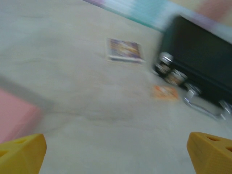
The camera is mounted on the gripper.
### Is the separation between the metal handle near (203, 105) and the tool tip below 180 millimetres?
No

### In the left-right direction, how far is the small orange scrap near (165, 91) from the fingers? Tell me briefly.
From here, 111 millimetres right.

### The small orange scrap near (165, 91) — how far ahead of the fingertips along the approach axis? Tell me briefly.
213 millimetres along the approach axis.

